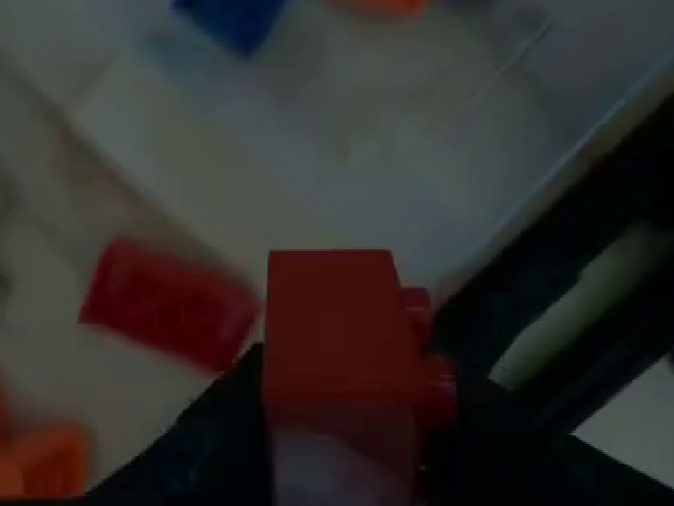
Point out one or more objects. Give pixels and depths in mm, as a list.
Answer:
- red brick (340,362): 88 mm

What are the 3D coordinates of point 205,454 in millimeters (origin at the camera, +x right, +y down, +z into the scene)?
(-14, 21, 65)

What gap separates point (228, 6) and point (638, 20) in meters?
0.16

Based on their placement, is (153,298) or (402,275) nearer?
(153,298)

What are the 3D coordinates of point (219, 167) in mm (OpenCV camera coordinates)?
(-47, -34, 246)

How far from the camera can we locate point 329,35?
23.7cm

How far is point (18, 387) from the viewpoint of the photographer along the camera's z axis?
262 millimetres

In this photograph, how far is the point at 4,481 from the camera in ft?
0.80

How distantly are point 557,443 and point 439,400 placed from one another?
17mm

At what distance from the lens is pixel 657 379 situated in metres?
0.29

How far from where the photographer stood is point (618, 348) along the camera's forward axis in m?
0.27

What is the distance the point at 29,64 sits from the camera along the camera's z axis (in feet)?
0.75

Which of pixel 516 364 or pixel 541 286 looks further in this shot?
pixel 516 364

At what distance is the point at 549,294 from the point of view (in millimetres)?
260

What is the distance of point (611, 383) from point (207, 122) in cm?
20.2

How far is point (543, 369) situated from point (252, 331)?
0.13 m

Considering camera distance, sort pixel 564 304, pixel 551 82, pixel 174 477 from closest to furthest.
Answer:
pixel 174 477 < pixel 551 82 < pixel 564 304

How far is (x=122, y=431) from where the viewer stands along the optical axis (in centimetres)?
27.3
